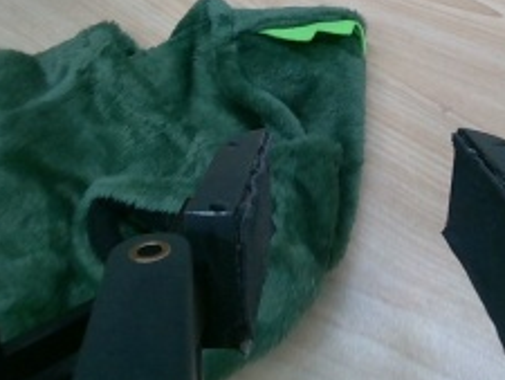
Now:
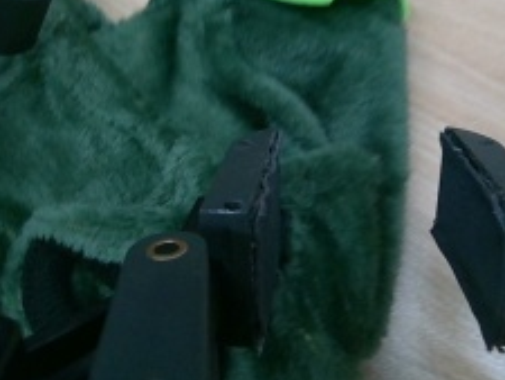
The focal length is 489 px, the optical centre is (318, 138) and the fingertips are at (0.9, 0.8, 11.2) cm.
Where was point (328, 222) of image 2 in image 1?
[305, 182]
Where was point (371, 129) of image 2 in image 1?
[337, 129]
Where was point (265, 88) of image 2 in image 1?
[262, 99]
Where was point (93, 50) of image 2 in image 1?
[131, 69]
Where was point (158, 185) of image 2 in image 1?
[182, 165]
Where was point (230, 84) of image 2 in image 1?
[236, 95]
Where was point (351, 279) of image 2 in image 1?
[319, 216]
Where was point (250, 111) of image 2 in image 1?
[250, 115]
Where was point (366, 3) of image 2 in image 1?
[336, 41]
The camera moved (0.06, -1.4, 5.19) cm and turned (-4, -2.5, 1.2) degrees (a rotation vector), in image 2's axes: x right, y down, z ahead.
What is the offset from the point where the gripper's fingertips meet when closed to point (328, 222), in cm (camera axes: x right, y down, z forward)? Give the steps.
Match in image 1: (305, 182)
Lens distortion: small
With the camera's turn undone = (305, 182) rotated by (4, 2.5, -1.2) degrees = (327, 148)
Shift in y = 148 - 222 = -74 px
Pixels from centre = 148 - 138 = 10 px
Depth = (focal length * move down - pixels from centre * move ahead) / shift = (489 * (-1.4) - 10 * 5.19) / (-74) = (-684.6 - 51.9) / (-74) = -736.5 / (-74) = 10.0 cm
Right of the camera = (x - centre x) * depth / focal length = (328 - 318) * 10.0 / 489 = 0.2 cm
Down from the camera = (y - centre y) * depth / focal length = (222 - 138) * 10.0 / 489 = 1.7 cm
From the fingertips = (right, down, depth) - fingertips = (0.2, 1.7, 10.0) - (0.9, 0.8, 11.2) = (-0.7, 0.9, -1.2) cm
If I closed now, would that point be between the fingertips? yes
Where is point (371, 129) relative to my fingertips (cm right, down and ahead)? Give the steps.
Match in image 1: (337, 129)
Lens distortion: small
With the camera's turn undone = (337, 129) rotated by (4, 2.5, -1.2) degrees = (358, 94)
Shift in y = 94 - 129 = -35 px
Pixels from centre = 94 - 138 = -44 px
Depth = (focal length * move down - pixels from centre * move ahead) / shift = (489 * (-1.4) - (-44) * 5.19) / (-35) = (-684.6 - (-228.36)) / (-35) = -456.24 / (-35) = 13.0 cm
Right of the camera = (x - centre x) * depth / focal length = (371 - 318) * 13.0 / 489 = 1.4 cm
Down from the camera = (y - centre y) * depth / focal length = (129 - 138) * 13.0 / 489 = -0.2 cm
From the fingertips = (right, down, depth) - fingertips = (1.4, -0.2, 13.0) - (0.9, 0.8, 11.2) = (0.5, -1.0, 1.8) cm
If I closed now, would that point be between the fingertips? no
